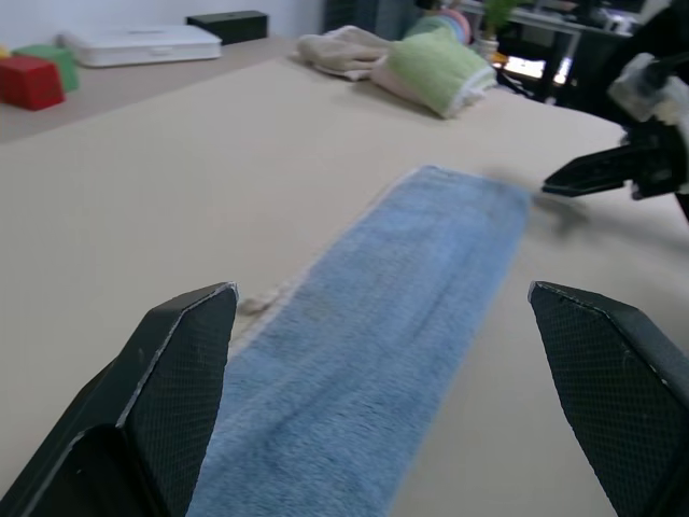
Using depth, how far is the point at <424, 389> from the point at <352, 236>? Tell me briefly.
Looks like 13.0cm.

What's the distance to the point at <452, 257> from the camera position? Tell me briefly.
It's about 29.7cm away.

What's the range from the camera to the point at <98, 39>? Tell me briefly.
Roughly 54.3cm from the viewpoint.

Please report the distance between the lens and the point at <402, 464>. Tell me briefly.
Looks like 18.0cm.

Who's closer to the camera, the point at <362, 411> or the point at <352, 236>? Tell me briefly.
The point at <362, 411> is in front.

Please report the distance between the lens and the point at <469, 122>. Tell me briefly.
Approximately 58.0cm.

